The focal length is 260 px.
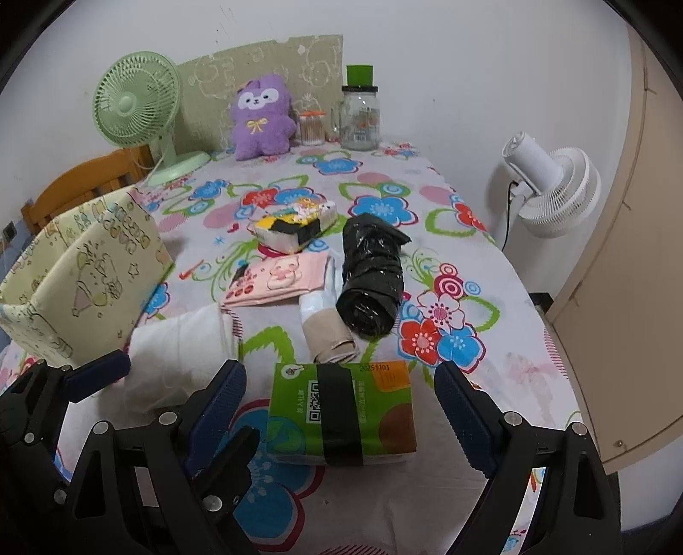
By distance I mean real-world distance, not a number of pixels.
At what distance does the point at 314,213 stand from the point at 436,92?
21.88 inches

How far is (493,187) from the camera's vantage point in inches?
26.33

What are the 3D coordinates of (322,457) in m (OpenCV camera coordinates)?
(-0.008, 0.076, 0.105)

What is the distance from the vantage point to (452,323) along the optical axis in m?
0.185

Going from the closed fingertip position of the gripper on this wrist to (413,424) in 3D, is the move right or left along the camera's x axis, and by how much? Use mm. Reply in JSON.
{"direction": "right", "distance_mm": 35}

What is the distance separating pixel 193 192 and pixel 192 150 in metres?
0.332

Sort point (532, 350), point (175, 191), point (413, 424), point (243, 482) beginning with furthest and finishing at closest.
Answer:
1. point (175, 191)
2. point (532, 350)
3. point (413, 424)
4. point (243, 482)

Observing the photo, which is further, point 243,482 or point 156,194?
point 156,194

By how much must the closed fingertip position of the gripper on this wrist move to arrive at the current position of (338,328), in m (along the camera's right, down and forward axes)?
(-0.002, -0.015, 0.028)

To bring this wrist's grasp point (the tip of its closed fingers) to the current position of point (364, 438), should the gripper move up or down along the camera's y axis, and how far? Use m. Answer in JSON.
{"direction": "down", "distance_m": 0.031}

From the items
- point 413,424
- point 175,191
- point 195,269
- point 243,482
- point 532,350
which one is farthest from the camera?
point 175,191

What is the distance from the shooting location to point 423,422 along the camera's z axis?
134 millimetres

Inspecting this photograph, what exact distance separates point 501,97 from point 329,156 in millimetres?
532

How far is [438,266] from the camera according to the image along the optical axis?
0.748 feet

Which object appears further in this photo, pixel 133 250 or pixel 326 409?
pixel 133 250

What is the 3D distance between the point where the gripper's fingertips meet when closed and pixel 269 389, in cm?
5.6

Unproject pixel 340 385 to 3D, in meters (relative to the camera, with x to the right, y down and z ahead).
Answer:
(0.000, 0.047, 0.128)

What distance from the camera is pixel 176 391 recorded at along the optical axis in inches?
5.00

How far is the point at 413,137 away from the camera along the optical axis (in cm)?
58.1

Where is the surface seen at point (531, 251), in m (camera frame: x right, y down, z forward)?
(0.777, -0.167, 0.848)

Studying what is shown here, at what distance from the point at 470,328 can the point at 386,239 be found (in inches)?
3.79

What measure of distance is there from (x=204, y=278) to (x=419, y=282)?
7.64 inches

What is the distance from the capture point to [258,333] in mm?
183

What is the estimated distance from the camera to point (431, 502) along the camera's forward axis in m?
0.100

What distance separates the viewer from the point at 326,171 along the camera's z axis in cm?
39.5

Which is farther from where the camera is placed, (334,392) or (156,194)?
(156,194)

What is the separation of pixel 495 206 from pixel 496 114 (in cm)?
31.0
